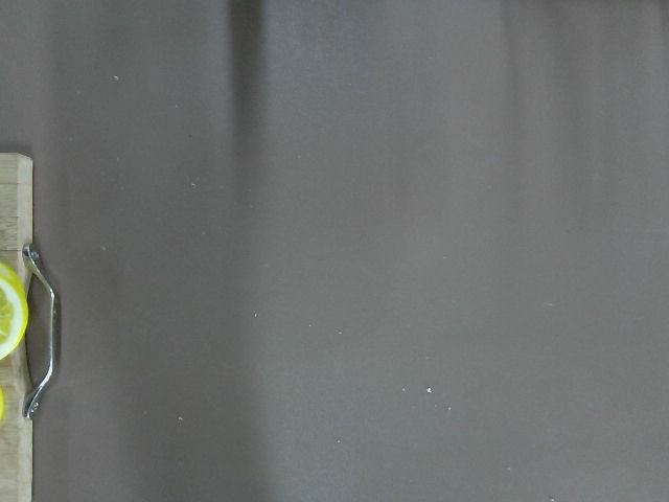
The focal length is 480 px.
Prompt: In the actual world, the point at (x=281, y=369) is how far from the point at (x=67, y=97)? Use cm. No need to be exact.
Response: That's roughly 24 centimetres.

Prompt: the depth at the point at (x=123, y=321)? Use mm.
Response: Roughly 338 millimetres from the viewpoint.

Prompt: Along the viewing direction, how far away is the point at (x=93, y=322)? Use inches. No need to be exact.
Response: Around 13 inches.

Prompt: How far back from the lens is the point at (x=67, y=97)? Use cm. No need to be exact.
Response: Looks like 34 centimetres.

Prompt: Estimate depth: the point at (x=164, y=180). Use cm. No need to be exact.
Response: It's about 34 centimetres away.

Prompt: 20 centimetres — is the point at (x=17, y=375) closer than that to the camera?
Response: No

